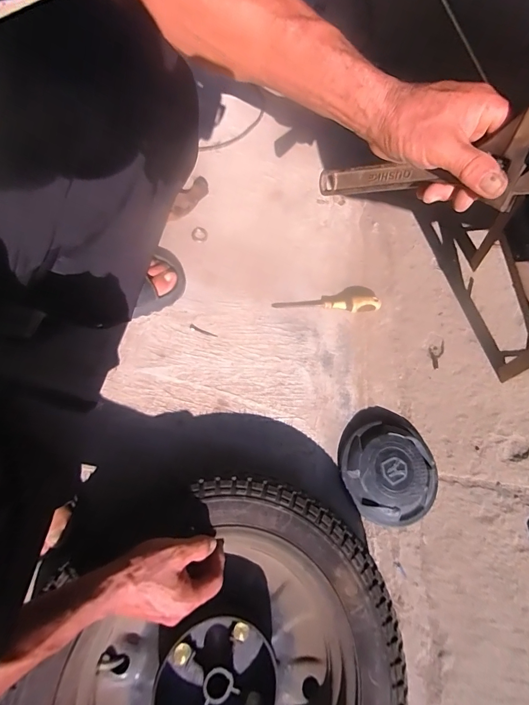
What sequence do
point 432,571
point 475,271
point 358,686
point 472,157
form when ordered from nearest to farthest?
point 472,157
point 358,686
point 432,571
point 475,271

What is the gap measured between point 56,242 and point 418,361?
0.609 m

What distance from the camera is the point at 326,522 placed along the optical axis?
19.27 inches

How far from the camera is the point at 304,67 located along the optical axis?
28.8 cm

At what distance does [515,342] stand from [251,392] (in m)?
0.531

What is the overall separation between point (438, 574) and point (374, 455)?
207 mm

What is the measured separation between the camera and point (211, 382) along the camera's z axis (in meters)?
0.615

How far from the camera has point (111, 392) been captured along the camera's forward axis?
59.9 centimetres

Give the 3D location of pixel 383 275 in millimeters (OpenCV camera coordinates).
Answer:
(261, -170, 754)

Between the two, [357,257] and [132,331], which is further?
[357,257]

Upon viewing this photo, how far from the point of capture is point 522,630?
0.526m

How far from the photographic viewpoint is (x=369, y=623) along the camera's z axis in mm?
455

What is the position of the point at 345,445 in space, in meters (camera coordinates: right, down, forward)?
(0.139, 0.157, 0.611)

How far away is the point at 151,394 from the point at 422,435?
47.2 centimetres

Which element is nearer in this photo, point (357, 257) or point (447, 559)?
point (447, 559)

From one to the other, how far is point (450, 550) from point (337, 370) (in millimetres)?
343

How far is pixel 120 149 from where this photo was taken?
0.276 metres

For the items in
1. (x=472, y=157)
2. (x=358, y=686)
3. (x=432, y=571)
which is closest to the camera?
(x=472, y=157)

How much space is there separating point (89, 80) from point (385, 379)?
0.596m

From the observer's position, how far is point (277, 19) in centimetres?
27.4

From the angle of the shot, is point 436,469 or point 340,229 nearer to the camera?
point 436,469

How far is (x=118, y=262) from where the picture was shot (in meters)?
0.491

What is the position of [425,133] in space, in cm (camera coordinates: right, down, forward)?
(12.7, -17.3, 26.5)
